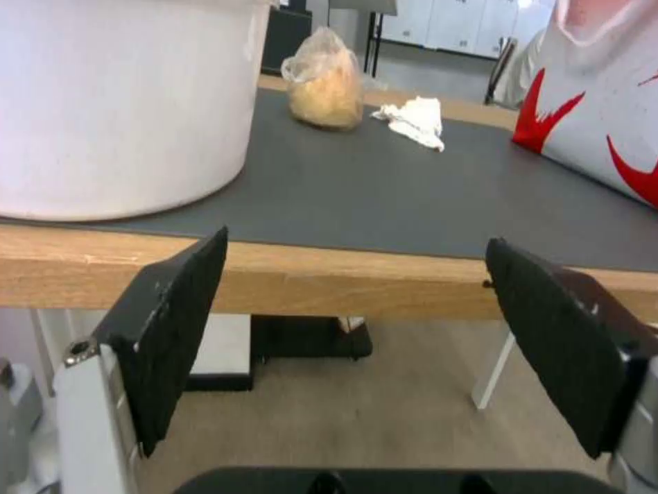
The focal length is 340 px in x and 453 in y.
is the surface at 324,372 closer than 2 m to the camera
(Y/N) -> Y
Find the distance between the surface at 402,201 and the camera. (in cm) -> 26.6 cm
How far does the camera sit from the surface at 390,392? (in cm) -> 122.5 cm
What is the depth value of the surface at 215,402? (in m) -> 1.083 m
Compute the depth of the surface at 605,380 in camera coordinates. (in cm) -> 7.7 cm
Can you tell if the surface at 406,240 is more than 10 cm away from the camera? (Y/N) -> Y
